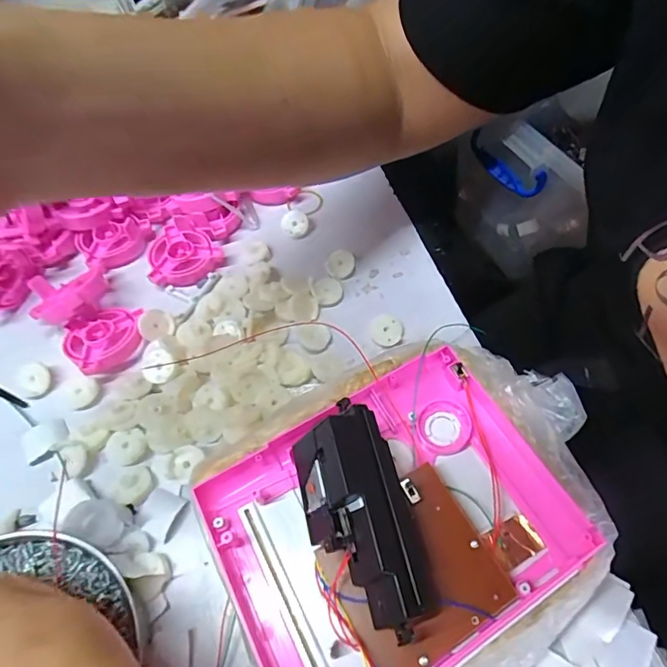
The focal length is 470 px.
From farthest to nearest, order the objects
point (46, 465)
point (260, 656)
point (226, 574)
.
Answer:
point (46, 465) > point (226, 574) > point (260, 656)

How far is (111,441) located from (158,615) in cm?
10.5

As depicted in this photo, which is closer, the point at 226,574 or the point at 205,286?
the point at 226,574

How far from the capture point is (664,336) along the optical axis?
0.693 feet

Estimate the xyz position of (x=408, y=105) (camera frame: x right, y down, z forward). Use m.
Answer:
(0.046, -0.137, 0.276)

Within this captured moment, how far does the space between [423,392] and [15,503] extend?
9.82 inches

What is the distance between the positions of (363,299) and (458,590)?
0.207 m

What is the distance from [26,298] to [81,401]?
0.105 metres

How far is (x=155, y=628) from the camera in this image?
25.5 centimetres

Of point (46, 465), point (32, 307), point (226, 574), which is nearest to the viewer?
point (226, 574)

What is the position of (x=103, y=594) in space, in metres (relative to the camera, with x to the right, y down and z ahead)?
(-0.117, 0.135, 0.259)

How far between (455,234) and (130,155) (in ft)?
2.760

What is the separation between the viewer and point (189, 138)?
203mm

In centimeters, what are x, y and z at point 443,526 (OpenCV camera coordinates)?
(5.6, 9.6, 22.9)

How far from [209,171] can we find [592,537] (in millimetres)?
251

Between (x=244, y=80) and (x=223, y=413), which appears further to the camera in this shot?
(x=223, y=413)

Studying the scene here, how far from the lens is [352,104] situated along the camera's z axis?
0.258 metres

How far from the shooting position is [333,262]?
0.364 m

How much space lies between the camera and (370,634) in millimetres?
211

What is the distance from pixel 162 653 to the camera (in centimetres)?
24.9

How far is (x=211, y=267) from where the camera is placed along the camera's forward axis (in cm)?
37.7

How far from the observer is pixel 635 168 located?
0.686 feet

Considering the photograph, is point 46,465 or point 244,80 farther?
point 46,465
